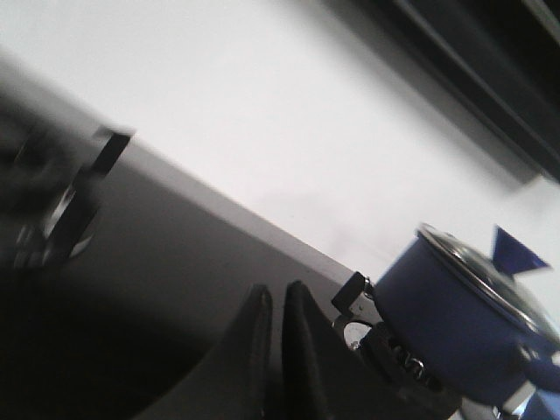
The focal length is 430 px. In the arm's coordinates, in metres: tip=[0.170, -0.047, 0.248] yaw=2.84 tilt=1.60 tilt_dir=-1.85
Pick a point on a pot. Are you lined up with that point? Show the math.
Pot: pixel (483, 336)
Where the gripper would land, going straight down: below the picture
Offset right in the picture ≈ 0.226 m
Offset up in the picture ≈ 0.193 m
Picture right, in the arm's axes = (cos(yaw), sin(yaw)) = (cos(2.84), sin(2.84)) = (-0.955, 0.297)
Picture up, in the arm's axes = (-sin(yaw), cos(yaw)) = (-0.297, -0.955)
Move = offset right × picture right + offset up × picture up = 0.226 × (-0.955, 0.297) + 0.193 × (-0.297, -0.955) = (-0.273, -0.117) m
Target = tip + move = (0.170, -0.047) + (-0.273, -0.117) = (-0.103, -0.164) m
Length of the move = √((-0.273)² + (-0.117)²) = 0.297 m
Lined up (within 0.02 m)? 0.297 ≥ 0.02, so no
